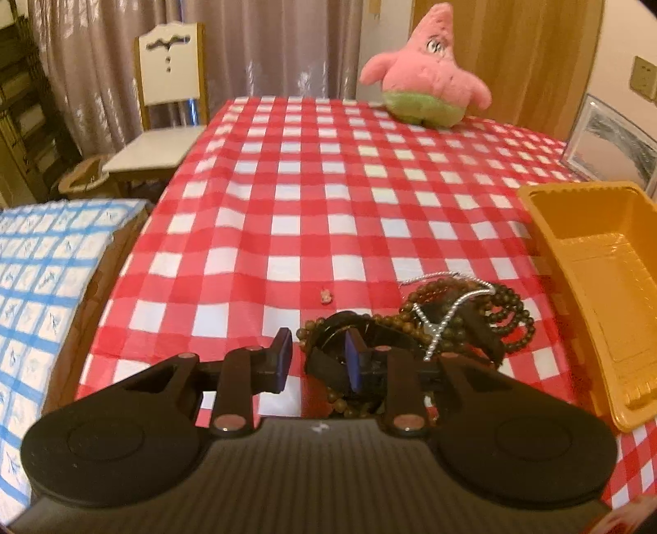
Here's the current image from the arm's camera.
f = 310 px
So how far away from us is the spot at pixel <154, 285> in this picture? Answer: Roughly 22.9cm.
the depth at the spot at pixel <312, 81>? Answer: Roughly 125.5cm.
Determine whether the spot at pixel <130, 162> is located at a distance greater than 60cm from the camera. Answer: Yep.
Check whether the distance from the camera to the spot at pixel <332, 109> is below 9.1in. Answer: Nope.
